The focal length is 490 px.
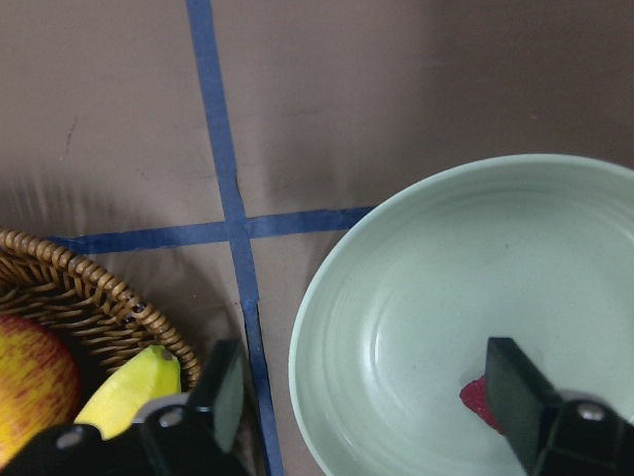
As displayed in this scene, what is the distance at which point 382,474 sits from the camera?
0.803ft

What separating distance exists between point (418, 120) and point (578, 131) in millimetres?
67

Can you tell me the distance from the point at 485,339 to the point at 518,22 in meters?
0.138

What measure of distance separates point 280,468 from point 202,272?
0.121m

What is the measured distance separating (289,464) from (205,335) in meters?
0.088

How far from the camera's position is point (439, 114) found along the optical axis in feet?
0.660

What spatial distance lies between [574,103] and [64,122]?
218 millimetres

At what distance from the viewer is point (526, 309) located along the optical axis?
220 mm

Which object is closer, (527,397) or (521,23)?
(527,397)

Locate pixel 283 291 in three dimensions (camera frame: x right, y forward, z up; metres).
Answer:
(-0.016, 0.233, -0.026)

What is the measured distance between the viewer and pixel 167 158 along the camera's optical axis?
0.218 metres

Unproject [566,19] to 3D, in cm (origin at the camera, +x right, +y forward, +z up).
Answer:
(9.7, 18.6, 8.5)

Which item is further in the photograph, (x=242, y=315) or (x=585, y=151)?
(x=242, y=315)

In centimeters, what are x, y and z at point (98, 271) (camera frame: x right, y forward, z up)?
(-8.7, 19.5, -1.3)

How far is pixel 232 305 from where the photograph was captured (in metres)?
0.238

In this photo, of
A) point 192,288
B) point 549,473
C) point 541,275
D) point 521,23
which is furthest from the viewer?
point 192,288

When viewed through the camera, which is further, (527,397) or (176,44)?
(176,44)

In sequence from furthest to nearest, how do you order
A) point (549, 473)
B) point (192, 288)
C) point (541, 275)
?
point (192, 288) > point (541, 275) > point (549, 473)

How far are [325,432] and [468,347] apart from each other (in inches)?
3.15

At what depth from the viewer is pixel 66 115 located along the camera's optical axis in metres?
0.216

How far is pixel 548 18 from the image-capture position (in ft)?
0.612

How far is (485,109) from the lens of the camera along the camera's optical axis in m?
0.199

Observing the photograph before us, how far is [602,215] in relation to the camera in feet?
0.653
